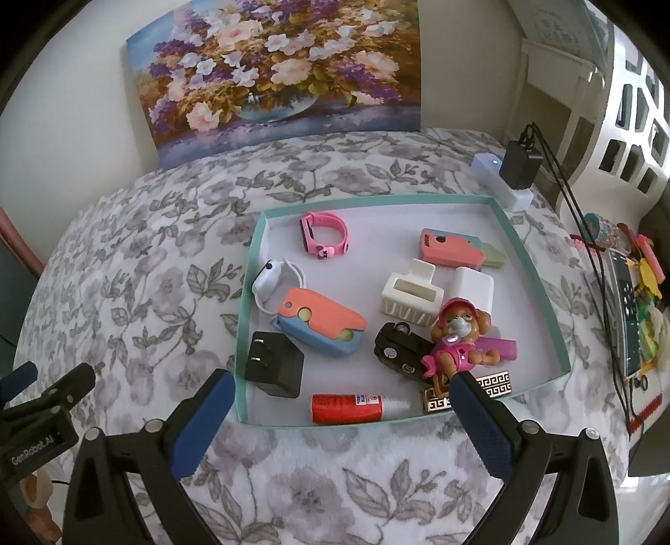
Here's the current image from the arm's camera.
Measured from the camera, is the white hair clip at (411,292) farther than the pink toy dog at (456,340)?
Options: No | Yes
Yes
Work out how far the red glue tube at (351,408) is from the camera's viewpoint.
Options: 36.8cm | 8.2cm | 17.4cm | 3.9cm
17.4cm
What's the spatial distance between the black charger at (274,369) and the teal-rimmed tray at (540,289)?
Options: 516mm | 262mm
262mm
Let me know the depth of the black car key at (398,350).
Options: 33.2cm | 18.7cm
18.7cm
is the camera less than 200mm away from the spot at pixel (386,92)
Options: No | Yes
No
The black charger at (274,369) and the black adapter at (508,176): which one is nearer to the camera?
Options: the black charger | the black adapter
the black charger
